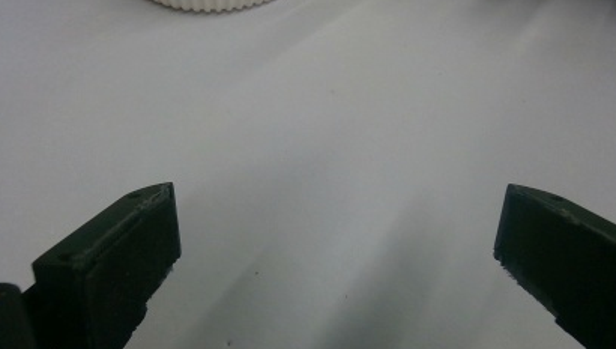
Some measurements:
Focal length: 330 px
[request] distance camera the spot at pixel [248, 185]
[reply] 150mm
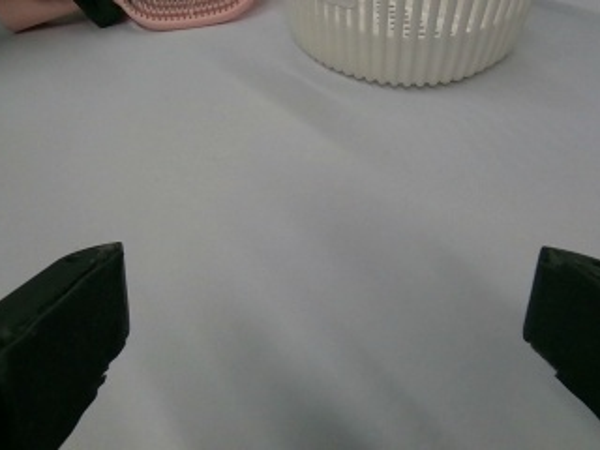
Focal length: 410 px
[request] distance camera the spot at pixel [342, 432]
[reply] 129mm
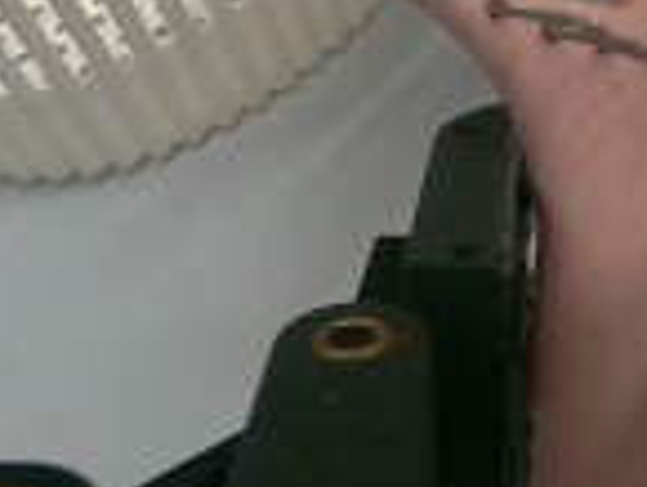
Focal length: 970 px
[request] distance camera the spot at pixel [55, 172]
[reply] 219mm
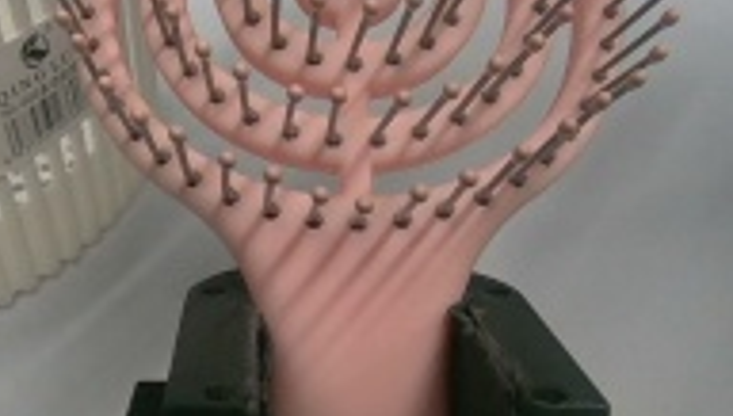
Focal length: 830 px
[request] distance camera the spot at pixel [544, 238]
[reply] 248mm
